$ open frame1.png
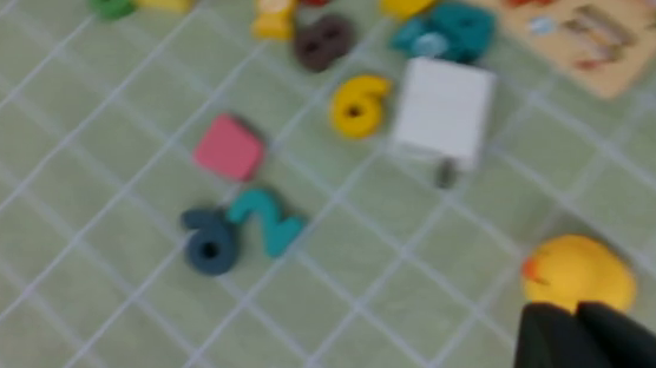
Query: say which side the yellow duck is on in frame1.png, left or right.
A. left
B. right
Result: B. right
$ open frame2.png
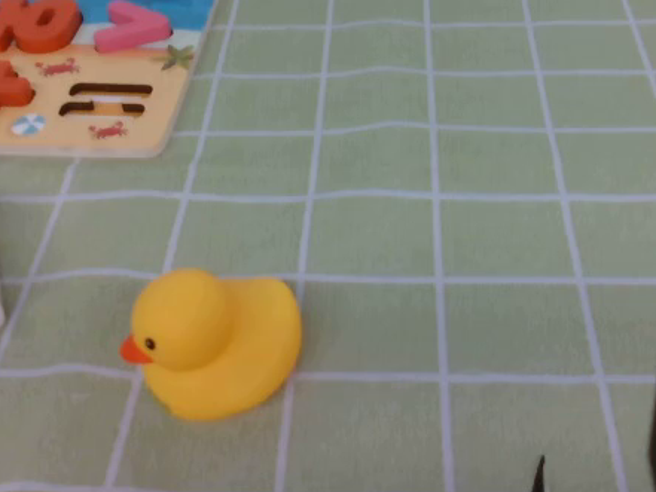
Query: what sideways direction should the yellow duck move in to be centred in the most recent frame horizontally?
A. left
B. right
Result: B. right
